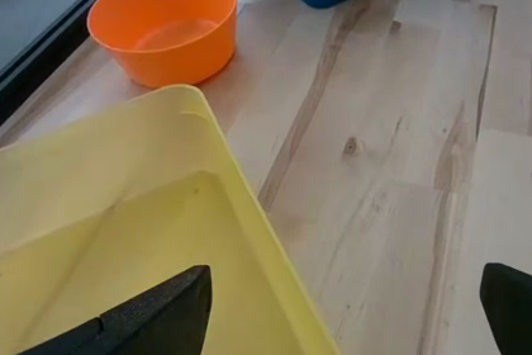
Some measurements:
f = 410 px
The estimated depth of the yellow tub @ (x=91, y=256) from the camera is 26 centimetres.
The lateral offset of the yellow tub @ (x=91, y=256) from the gripper fingertips is 15 centimetres left.
